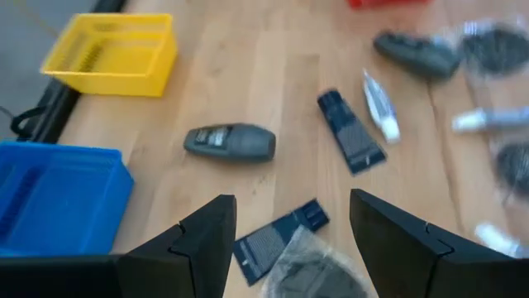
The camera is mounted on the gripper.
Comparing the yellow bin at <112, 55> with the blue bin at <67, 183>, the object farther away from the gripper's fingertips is the yellow bin.
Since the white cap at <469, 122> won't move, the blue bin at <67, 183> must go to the right in the image to meet it.
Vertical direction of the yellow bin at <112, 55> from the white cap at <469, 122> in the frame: up
